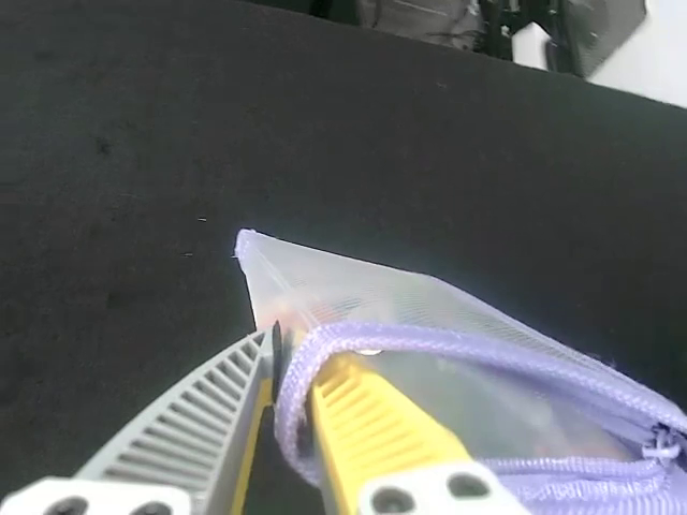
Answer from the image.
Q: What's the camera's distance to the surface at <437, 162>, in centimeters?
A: 34.3 centimeters or so.
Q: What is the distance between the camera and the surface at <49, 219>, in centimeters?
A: The camera is 28.5 centimeters from the surface at <49, 219>.
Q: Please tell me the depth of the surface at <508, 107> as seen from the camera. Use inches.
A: It's 14.5 inches away.
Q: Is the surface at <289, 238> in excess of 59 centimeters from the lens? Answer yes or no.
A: No.
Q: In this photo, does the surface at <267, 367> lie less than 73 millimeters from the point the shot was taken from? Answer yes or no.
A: No.
